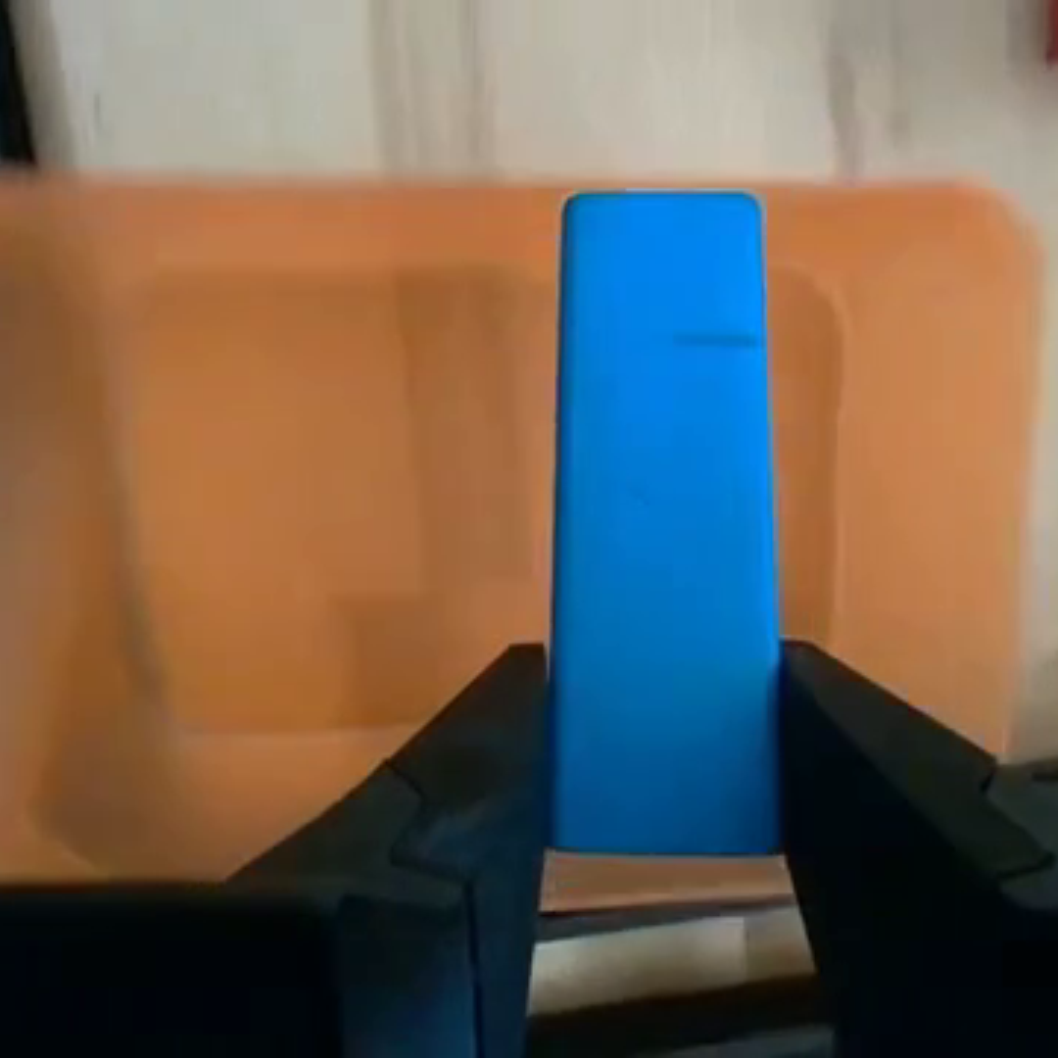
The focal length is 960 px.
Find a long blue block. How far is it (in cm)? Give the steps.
Location: (659, 515)
Edge pixels: (664, 192), (664, 853)
Span in pixels = 853 - 192 = 661 px
True span ≈ 7.4 cm
Depth = focal length * true span / span in pixels = 960 * 7.4 / 661 = 10.7 cm
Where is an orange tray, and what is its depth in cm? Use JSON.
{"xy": [80, 589], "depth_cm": 20.3}
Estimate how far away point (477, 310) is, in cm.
21.7
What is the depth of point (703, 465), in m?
0.103
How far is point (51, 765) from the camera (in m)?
0.182
